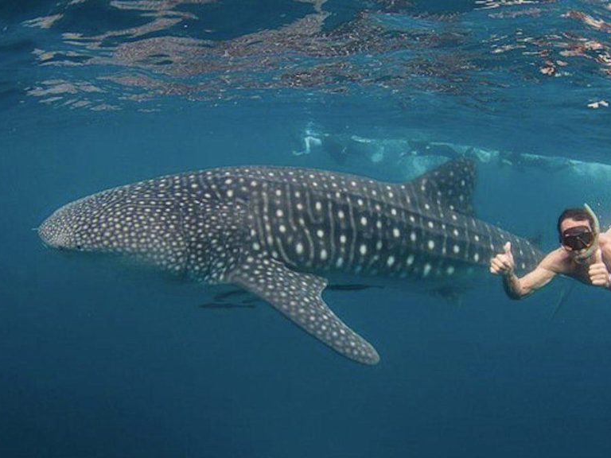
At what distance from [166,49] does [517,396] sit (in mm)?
26452

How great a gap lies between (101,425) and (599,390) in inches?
1194

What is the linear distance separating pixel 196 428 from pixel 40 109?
50.3 ft

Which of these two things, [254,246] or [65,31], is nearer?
[254,246]

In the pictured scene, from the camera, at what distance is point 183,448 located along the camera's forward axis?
63.9 feet

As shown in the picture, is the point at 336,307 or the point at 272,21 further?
the point at 336,307

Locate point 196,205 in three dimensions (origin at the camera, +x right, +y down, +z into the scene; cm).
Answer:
(-156, -34, 821)

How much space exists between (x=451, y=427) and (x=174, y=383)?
41.5ft

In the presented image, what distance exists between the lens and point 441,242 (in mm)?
9547

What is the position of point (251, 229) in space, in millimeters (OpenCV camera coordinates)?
(-769, 6, 8213)

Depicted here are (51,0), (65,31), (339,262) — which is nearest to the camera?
(339,262)

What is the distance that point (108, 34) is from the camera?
13.7 metres

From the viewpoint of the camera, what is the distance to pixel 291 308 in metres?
7.15

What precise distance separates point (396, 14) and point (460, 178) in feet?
12.2

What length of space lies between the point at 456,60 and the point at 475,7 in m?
4.15

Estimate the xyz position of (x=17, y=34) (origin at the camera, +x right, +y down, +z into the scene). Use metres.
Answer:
(-6.65, -4.50, 13.43)

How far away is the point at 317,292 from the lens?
7.84m

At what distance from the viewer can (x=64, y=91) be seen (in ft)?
70.2

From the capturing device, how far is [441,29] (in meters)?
11.9

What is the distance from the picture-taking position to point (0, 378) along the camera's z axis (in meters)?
23.9

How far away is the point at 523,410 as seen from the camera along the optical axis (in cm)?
2951

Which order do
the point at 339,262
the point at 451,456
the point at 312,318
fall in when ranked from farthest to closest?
the point at 451,456 → the point at 339,262 → the point at 312,318
